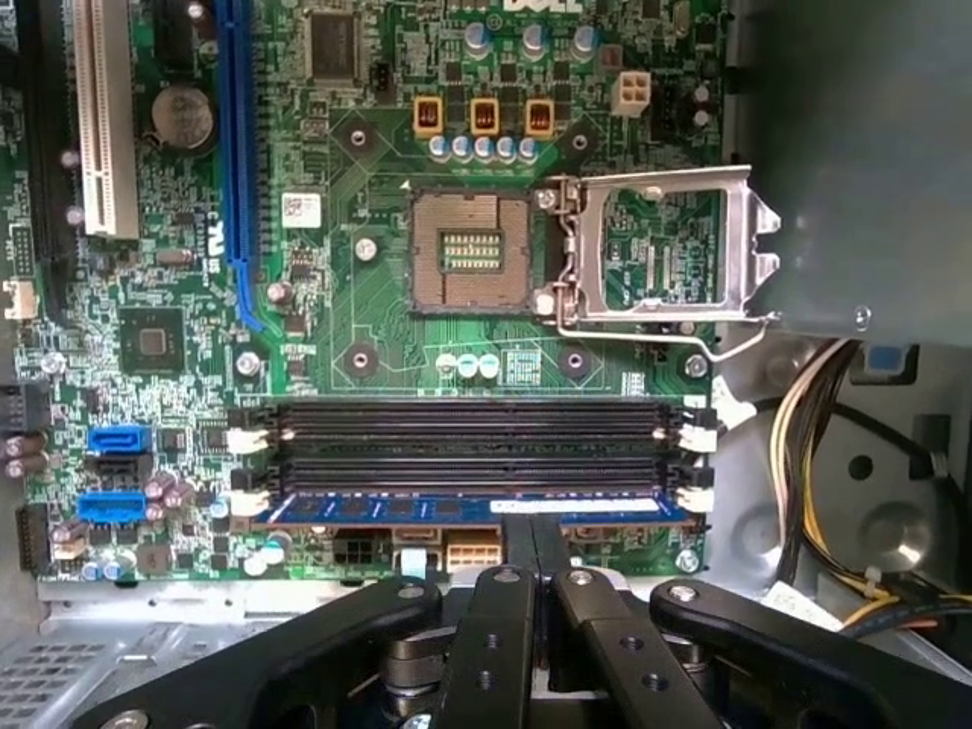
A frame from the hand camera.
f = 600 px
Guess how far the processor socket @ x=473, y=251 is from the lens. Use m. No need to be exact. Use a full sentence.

The camera sees the processor socket @ x=473, y=251 at a depth of 0.21 m.

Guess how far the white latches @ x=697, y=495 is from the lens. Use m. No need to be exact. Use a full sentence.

The camera sees the white latches @ x=697, y=495 at a depth of 0.20 m.

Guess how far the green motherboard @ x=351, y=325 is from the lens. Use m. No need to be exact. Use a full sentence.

The camera sees the green motherboard @ x=351, y=325 at a depth of 0.21 m.

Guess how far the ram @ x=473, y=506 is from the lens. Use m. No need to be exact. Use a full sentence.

The camera sees the ram @ x=473, y=506 at a depth of 0.20 m.

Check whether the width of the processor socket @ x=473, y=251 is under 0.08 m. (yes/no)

Yes

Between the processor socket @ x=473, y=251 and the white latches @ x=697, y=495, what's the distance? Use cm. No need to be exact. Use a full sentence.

The 3D distance between the processor socket @ x=473, y=251 and the white latches @ x=697, y=495 comes to 11 cm.

